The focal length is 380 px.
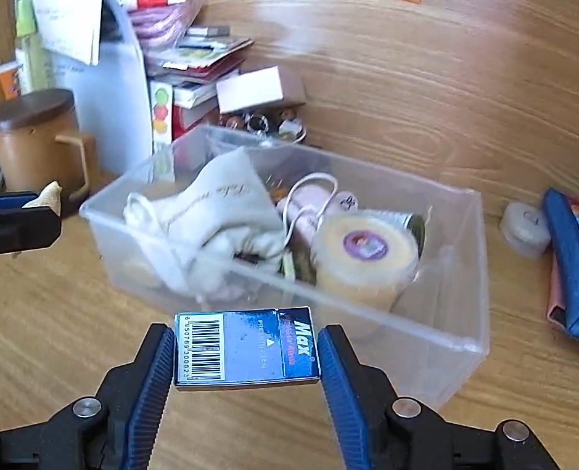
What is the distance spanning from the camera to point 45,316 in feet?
0.785

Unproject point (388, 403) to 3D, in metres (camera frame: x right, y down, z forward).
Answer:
(0.025, 0.040, 0.083)

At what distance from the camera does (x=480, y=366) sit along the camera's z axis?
9.78 inches

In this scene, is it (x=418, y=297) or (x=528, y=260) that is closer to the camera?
(x=418, y=297)

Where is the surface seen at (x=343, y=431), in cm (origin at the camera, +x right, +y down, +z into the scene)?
(1.5, 5.0, 8.7)

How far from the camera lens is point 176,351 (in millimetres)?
116

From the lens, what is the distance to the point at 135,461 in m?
0.067

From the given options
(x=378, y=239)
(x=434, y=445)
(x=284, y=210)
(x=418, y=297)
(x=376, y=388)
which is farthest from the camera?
(x=418, y=297)

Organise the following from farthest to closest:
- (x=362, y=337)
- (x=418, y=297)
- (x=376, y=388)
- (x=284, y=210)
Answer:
(x=418, y=297) → (x=284, y=210) → (x=362, y=337) → (x=376, y=388)

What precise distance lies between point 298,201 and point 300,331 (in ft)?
0.519

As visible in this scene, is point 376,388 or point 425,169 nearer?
point 376,388

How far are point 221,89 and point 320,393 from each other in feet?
1.002

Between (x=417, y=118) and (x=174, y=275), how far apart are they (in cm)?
31.0

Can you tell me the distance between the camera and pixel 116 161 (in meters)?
0.399

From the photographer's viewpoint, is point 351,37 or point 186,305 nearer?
point 186,305

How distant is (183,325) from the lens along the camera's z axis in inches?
4.82

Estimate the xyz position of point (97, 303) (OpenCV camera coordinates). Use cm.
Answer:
(-14.3, 5.2, 25.7)

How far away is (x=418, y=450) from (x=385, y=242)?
18.2 centimetres

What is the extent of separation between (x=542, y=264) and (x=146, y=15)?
0.505 m

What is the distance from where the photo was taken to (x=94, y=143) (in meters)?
0.291

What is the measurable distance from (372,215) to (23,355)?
0.266 m

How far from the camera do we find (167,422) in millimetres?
196

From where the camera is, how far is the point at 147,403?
0.270 ft
